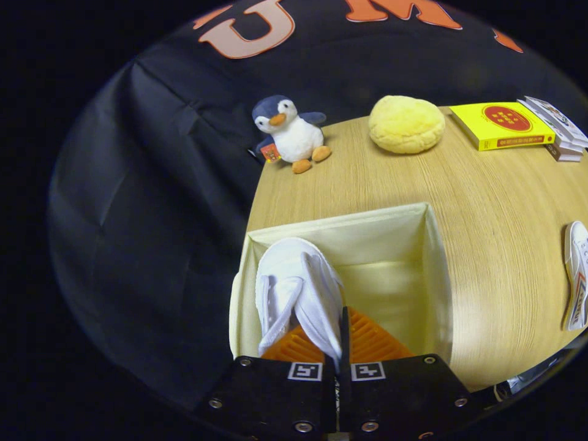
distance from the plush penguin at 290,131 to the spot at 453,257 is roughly 415 mm
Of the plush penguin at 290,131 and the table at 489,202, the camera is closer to the table.
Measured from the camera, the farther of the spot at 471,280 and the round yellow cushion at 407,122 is the round yellow cushion at 407,122.
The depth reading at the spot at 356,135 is 434 mm.
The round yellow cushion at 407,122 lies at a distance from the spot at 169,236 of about 755 mm.
